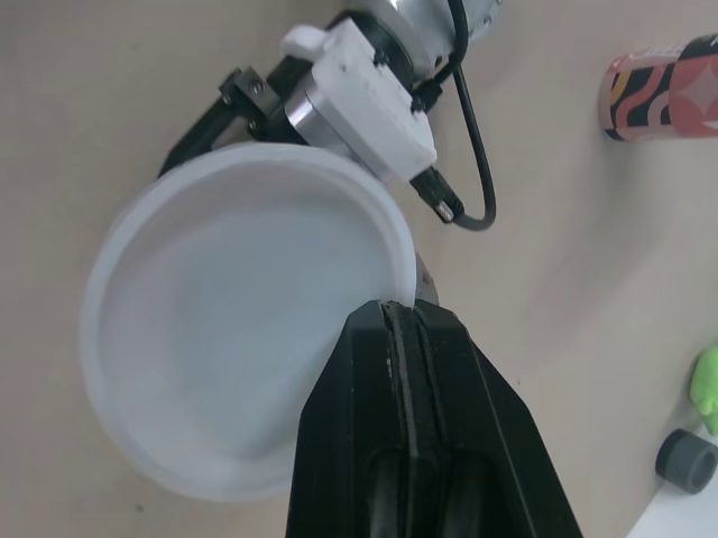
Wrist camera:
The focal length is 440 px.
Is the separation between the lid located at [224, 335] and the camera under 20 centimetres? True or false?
True.
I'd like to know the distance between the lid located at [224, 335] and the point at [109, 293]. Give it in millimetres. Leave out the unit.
27
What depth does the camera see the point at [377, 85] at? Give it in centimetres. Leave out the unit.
11.0
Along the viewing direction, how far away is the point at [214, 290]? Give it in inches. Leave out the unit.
3.9
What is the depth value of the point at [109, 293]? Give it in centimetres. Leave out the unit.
8.1
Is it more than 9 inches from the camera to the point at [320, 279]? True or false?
False.
